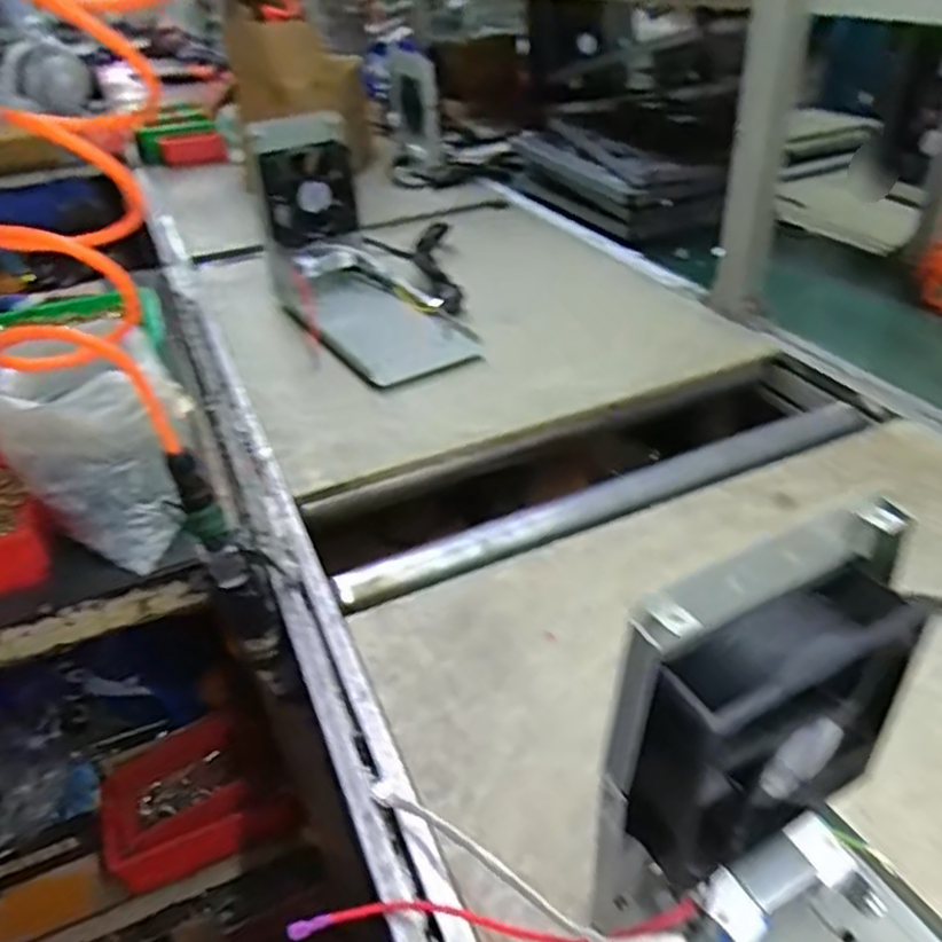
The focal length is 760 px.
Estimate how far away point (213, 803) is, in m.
0.837
